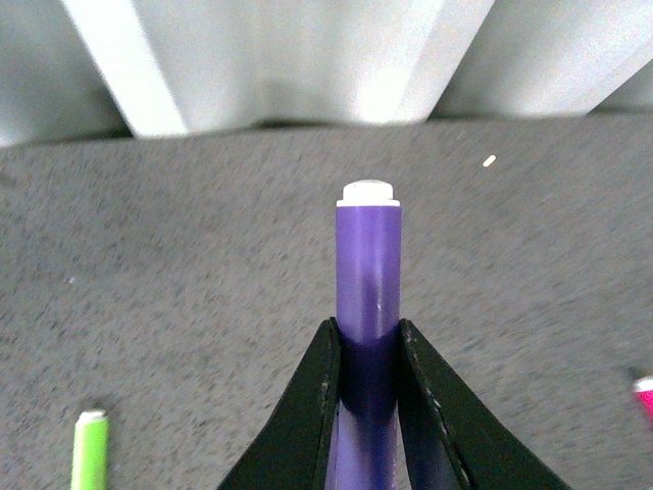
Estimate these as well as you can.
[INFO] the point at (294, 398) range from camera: 71 mm.
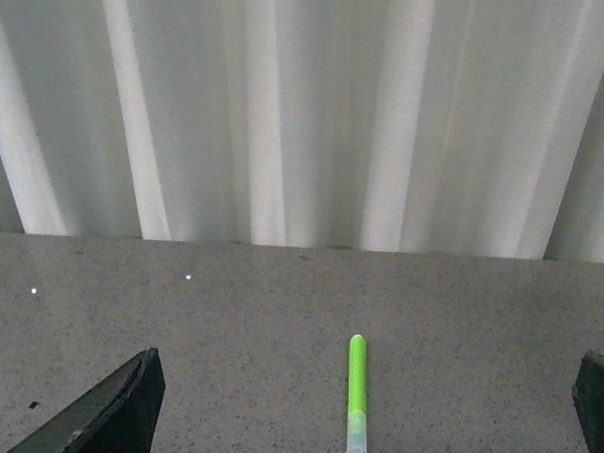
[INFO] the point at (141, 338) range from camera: 507 mm.
